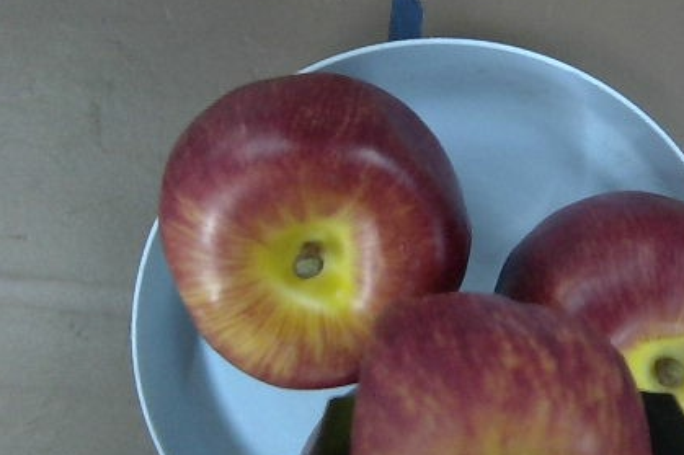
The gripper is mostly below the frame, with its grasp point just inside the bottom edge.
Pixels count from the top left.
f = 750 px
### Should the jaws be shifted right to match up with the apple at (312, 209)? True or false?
false

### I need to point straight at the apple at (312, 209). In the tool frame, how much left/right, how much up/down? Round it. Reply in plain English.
Move the gripper 2 inches to the left and 2 inches up.

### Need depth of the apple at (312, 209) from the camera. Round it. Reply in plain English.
It's about 7 inches away.

